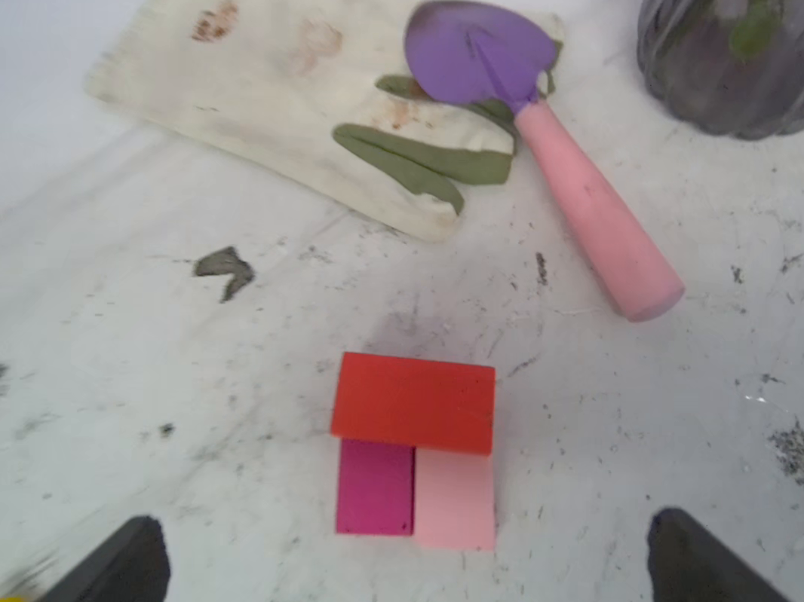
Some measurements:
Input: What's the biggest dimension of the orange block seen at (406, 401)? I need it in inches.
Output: 2.3 in
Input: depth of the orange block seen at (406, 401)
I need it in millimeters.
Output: 191 mm
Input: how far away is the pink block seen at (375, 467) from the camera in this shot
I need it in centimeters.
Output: 19.7 cm
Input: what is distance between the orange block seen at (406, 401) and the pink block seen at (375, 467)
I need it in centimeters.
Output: 2.9 cm
